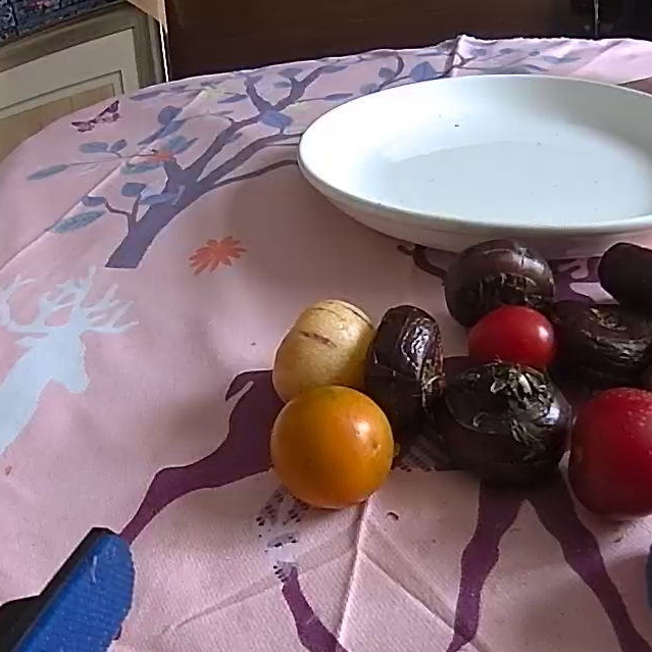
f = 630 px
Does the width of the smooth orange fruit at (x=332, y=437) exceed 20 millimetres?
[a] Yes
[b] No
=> [a] Yes
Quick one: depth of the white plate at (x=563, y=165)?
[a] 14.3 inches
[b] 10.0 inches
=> [a] 14.3 inches
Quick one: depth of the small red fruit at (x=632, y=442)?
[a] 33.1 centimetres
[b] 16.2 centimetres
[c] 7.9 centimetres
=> [b] 16.2 centimetres
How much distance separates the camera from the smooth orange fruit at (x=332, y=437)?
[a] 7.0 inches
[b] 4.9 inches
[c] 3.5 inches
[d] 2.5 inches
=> [a] 7.0 inches
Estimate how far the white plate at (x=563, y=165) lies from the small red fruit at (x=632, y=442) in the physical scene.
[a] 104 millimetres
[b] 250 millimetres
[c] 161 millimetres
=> [b] 250 millimetres
